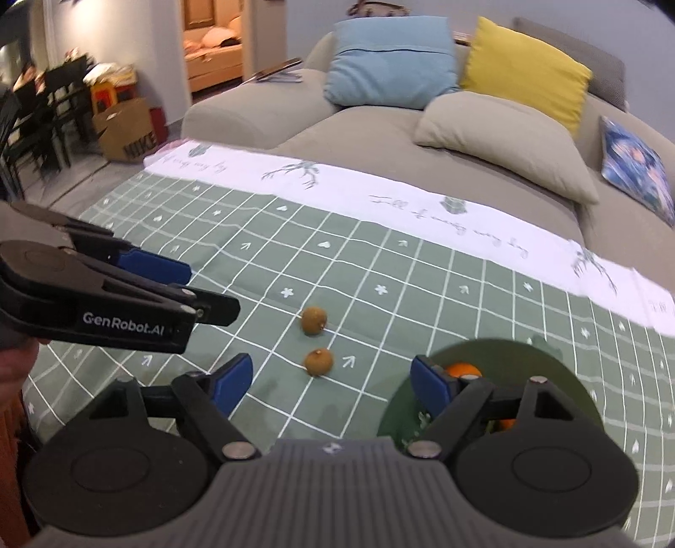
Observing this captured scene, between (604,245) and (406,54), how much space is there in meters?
0.825

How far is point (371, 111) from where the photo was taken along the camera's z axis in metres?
0.846

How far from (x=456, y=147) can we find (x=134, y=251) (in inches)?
26.05

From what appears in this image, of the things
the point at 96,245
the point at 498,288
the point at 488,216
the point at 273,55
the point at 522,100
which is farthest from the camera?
the point at 273,55

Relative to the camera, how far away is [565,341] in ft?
1.039

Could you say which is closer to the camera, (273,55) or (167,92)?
(167,92)

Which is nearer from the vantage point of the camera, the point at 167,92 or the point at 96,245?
the point at 96,245

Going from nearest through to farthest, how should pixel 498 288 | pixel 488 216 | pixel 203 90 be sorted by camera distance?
pixel 498 288 < pixel 488 216 < pixel 203 90

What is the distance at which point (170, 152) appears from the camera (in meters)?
0.665

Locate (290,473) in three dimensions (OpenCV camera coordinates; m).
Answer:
(-0.008, 0.033, 0.048)

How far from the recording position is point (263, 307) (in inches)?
13.67

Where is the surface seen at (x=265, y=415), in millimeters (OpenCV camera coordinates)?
(-61, 118, 263)

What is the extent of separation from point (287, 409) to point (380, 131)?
69.1cm

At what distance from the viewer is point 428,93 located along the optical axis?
2.726ft

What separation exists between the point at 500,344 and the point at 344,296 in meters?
0.184

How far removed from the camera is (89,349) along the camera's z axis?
0.286 meters

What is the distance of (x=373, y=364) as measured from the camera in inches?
11.90

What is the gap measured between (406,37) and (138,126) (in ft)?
5.174

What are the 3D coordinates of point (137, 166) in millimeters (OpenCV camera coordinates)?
(-1190, -718, 1557)

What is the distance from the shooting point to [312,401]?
0.901ft

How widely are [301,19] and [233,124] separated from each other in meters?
0.979

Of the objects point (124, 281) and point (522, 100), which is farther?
point (522, 100)

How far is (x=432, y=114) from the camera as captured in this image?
2.150 ft
